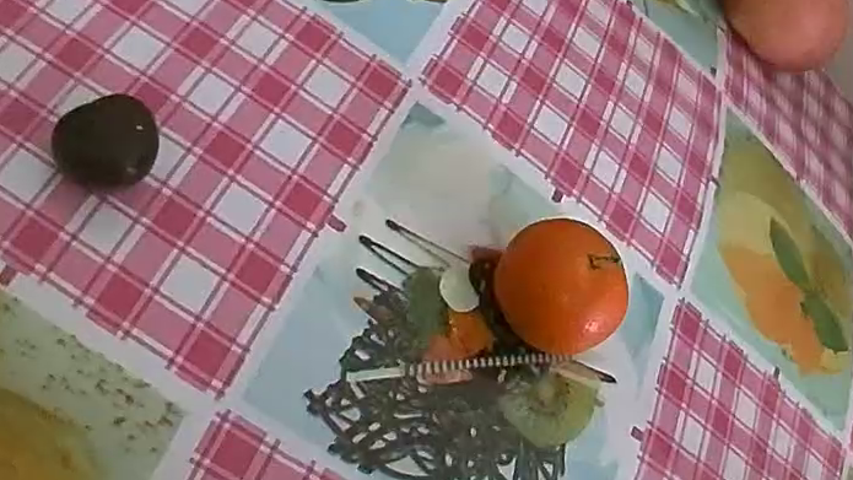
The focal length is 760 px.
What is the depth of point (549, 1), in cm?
27.7
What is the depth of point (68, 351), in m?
0.171
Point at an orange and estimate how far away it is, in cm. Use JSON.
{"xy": [559, 275], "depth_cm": 20.3}
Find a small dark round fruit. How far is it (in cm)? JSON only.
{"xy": [102, 141], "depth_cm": 17.0}
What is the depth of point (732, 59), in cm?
33.6
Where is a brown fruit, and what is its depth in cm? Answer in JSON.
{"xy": [783, 4], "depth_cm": 31.3}
